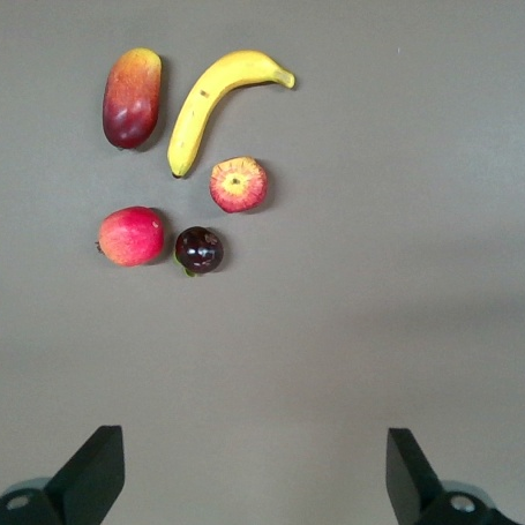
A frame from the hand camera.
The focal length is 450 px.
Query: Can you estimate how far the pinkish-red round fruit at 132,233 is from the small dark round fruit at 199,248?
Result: around 3.2 in
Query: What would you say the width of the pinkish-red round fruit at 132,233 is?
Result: around 3.0 in
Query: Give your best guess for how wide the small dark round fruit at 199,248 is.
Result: around 2.4 in
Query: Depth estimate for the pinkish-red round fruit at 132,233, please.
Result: around 21.3 in
